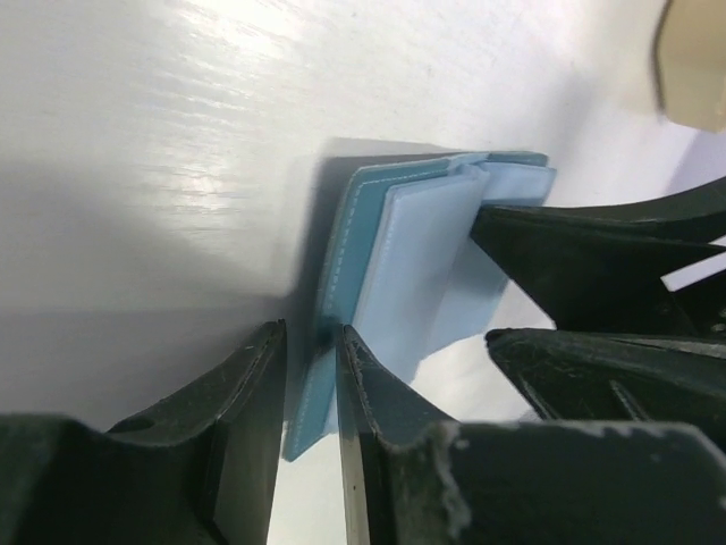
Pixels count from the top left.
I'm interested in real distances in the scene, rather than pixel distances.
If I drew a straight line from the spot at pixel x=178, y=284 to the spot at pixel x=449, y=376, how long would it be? about 22.8 centimetres
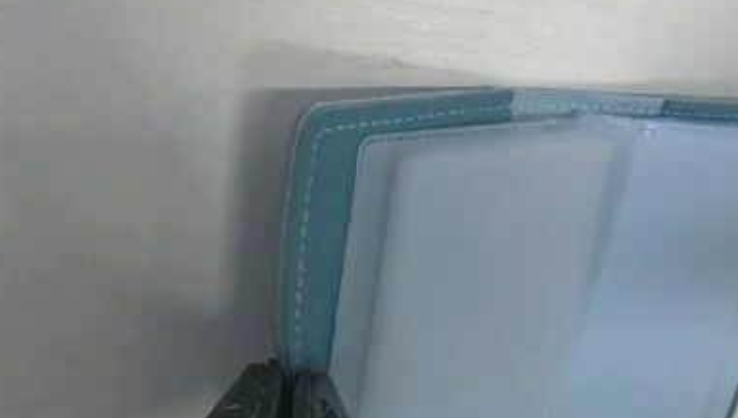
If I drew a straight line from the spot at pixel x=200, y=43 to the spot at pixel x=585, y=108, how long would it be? about 8.0 centimetres
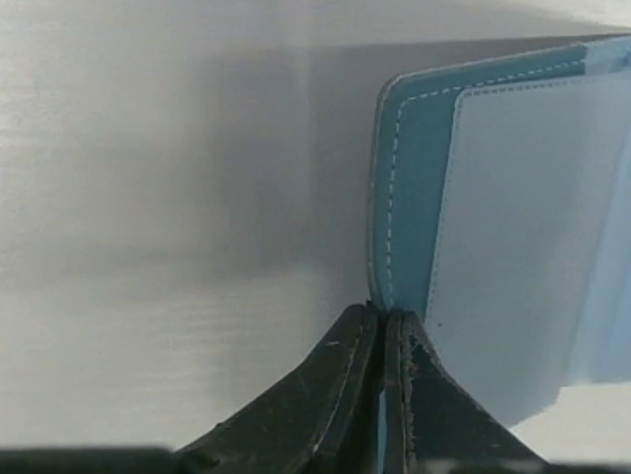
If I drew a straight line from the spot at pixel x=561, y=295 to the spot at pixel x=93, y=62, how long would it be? about 10.4 centimetres
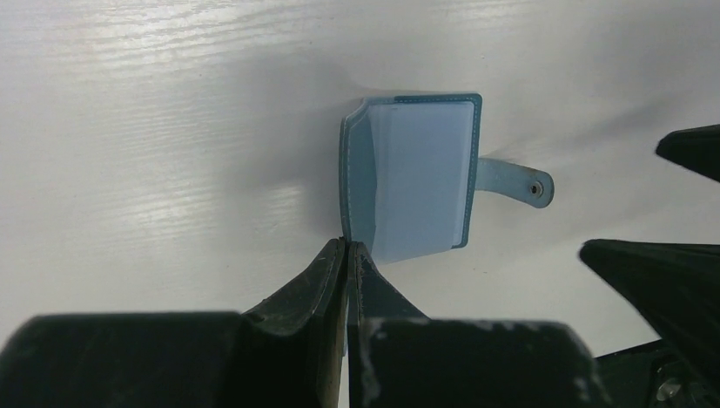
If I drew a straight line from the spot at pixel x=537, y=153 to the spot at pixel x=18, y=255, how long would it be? about 31.5 centimetres
